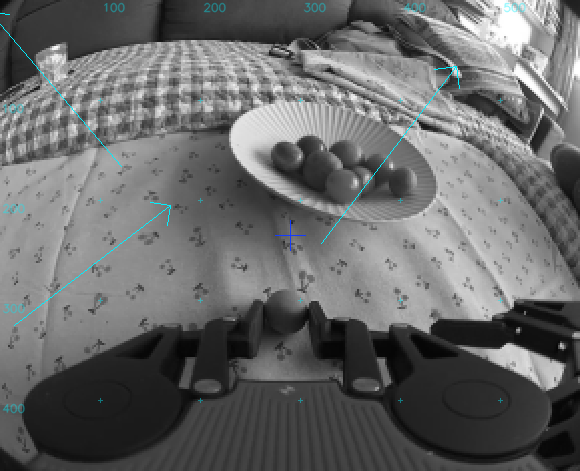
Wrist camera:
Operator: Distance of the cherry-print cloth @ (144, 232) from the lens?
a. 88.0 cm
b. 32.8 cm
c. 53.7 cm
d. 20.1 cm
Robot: d
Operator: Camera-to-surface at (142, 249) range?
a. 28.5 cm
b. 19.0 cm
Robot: b
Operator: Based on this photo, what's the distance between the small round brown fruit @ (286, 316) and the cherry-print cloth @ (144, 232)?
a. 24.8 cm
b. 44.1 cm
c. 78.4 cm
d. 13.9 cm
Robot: d
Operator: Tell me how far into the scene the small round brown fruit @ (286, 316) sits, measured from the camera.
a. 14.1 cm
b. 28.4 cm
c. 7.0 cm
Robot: a
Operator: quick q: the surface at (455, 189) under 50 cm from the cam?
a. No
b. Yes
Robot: b
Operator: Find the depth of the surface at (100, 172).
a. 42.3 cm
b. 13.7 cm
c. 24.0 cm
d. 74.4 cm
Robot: c
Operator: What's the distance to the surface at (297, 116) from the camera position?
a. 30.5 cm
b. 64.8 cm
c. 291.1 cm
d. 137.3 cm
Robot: a
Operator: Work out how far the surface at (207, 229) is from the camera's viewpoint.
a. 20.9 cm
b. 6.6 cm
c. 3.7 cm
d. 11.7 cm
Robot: a
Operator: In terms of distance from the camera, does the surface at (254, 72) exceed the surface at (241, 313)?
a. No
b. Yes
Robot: b
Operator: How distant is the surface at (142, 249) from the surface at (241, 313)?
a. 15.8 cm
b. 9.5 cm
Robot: b
